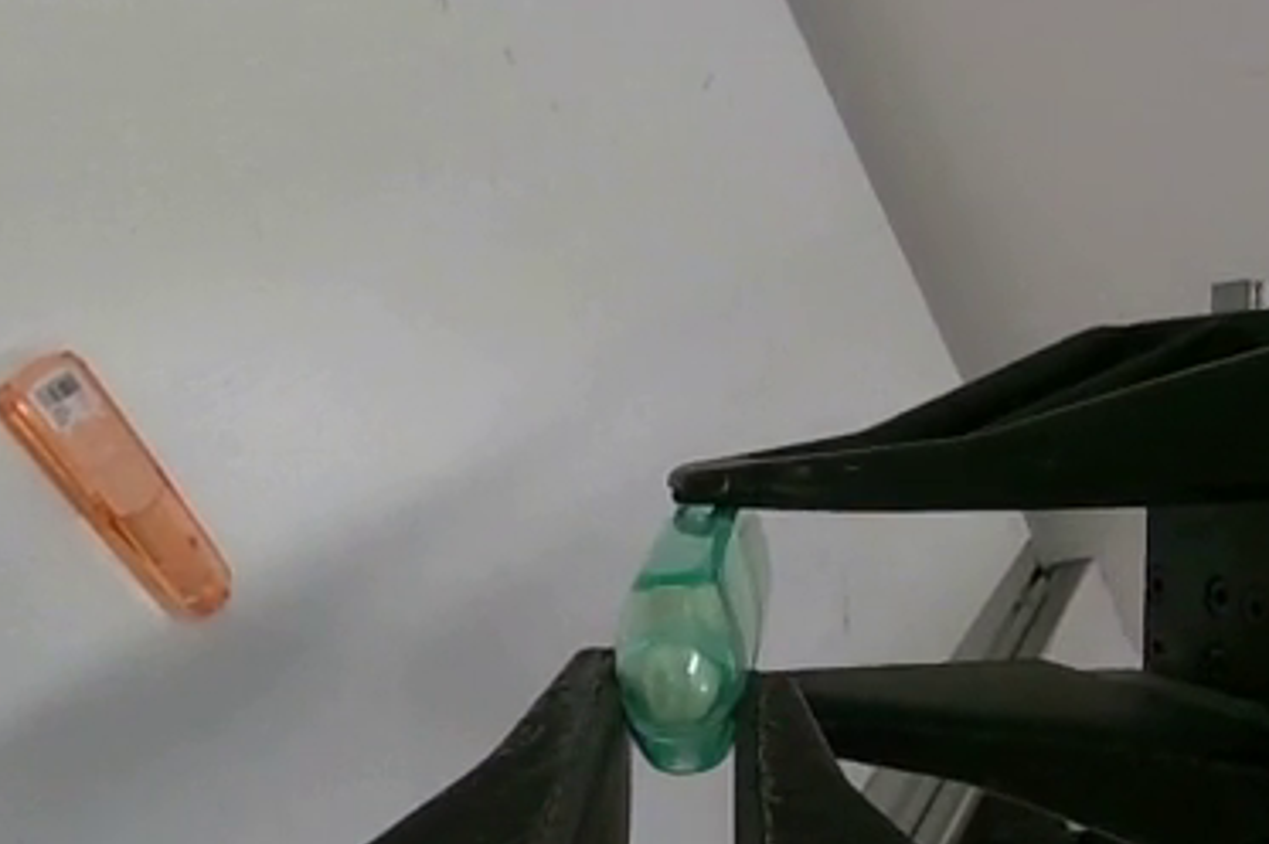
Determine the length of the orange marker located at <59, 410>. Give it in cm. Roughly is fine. 8 centimetres
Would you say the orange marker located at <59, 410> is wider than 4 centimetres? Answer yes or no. no
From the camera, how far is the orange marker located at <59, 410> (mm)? 364 millimetres
